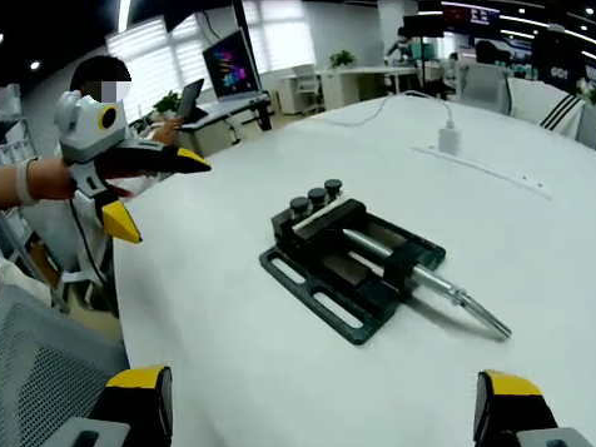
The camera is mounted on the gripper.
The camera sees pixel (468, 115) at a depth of 705 mm.
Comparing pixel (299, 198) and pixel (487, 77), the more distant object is pixel (487, 77).
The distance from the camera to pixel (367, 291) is 198 mm.
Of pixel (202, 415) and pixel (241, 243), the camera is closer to pixel (202, 415).
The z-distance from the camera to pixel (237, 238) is 340 mm.
